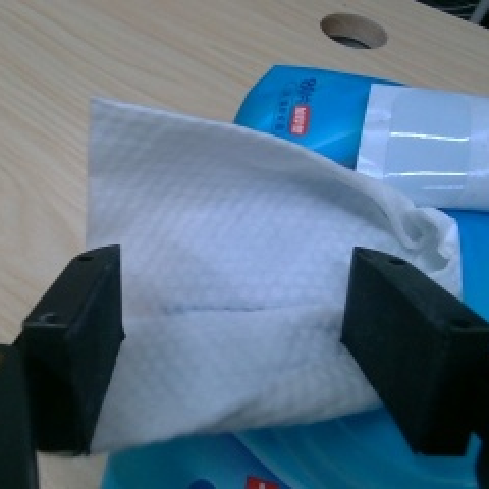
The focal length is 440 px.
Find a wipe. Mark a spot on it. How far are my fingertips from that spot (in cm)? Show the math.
Where the fingertips would meet: at (226, 278), depth ~ 11.2 cm
Wipe: at (249, 296), depth ~ 9.9 cm
Forward = object depth - fingertip depth = 9.9 - 11.2 = -1.3 cm
Right of the fingertips ~ 0.4 cm
Down from the fingertips ~ 0.3 cm
Total distance = sqrt(forward**2 + right**2 + down**2) = sqrt((-1.3)**2 + 0.4**2 + 0.3**2) = 1.4 cm
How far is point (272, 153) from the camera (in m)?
0.100
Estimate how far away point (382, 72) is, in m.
0.290
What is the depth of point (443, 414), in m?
0.068
